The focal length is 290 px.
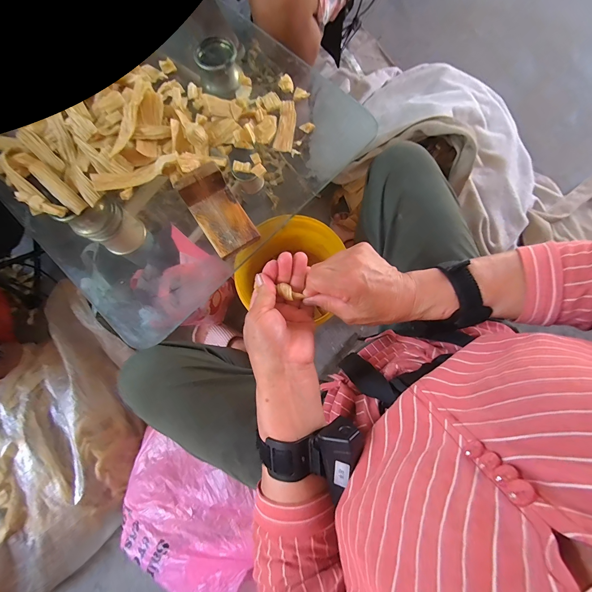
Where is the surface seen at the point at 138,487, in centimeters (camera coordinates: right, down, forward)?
(-34.4, 42.0, 62.5)

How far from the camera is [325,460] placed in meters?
0.25

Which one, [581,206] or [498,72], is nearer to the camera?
[581,206]

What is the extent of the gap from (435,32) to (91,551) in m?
1.84

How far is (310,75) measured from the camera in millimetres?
470

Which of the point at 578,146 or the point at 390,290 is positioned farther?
the point at 578,146

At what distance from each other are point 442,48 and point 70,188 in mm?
1284

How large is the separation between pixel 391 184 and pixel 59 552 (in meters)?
1.00

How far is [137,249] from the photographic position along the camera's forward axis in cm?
56.9

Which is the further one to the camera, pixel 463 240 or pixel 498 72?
pixel 498 72

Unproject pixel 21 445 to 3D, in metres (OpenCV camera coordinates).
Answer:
(-0.595, 0.324, 0.620)

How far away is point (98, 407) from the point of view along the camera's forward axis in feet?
2.23

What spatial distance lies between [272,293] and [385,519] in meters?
0.20

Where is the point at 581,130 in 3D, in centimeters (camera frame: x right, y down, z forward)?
(97.7, -56.4, 97.7)

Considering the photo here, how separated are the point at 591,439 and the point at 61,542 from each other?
0.93 m

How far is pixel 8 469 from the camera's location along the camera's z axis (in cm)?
60.4

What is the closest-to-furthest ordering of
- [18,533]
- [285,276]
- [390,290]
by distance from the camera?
[390,290]
[285,276]
[18,533]

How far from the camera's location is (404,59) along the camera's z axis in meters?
1.04

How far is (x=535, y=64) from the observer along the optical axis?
3.243ft

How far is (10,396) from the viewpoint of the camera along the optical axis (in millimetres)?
676

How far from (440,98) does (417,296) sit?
0.69 meters

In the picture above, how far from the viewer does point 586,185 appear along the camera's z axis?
879 mm

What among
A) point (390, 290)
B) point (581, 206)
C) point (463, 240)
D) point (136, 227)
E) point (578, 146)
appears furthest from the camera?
point (578, 146)
